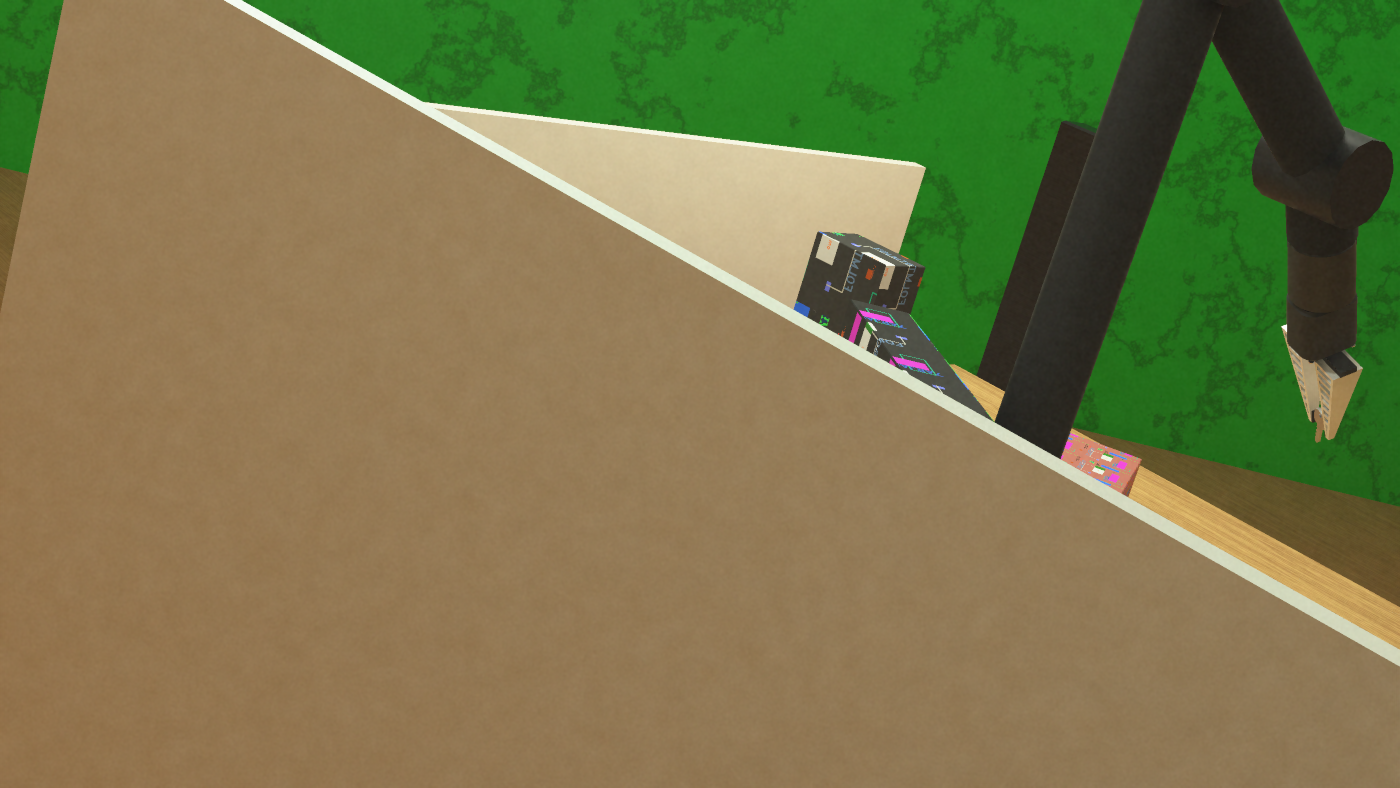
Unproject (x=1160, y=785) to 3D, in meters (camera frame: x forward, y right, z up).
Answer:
(1.044, 0.212, -0.180)

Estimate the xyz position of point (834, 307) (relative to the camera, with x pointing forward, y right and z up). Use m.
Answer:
(2.360, 0.140, 0.090)

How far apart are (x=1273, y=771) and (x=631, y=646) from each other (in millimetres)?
430

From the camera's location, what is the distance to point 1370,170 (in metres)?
1.883

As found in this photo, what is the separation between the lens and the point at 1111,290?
1801 mm

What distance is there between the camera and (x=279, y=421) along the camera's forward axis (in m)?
1.591

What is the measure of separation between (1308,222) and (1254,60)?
19.0 cm

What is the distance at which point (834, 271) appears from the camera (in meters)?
2.359

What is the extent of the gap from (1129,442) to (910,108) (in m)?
0.993

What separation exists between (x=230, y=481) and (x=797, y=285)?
1.199 meters

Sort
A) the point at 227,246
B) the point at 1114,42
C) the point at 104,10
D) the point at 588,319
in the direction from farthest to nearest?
the point at 1114,42 > the point at 104,10 > the point at 227,246 > the point at 588,319

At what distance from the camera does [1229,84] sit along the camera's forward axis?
519.0 cm

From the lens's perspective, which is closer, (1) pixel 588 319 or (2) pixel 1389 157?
(1) pixel 588 319

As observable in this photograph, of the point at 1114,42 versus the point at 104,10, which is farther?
the point at 1114,42

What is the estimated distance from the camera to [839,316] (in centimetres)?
235.5

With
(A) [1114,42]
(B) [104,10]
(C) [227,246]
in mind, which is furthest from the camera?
(A) [1114,42]

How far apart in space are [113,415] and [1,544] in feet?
0.715

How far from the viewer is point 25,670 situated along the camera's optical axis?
1867 mm

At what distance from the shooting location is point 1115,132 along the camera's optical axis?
1768 mm

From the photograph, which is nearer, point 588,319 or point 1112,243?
point 588,319

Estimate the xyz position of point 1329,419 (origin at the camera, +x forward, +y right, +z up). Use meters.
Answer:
(2.072, 0.576, -0.023)

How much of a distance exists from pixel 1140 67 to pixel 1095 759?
2.685ft

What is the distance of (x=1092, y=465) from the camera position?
7.441 feet
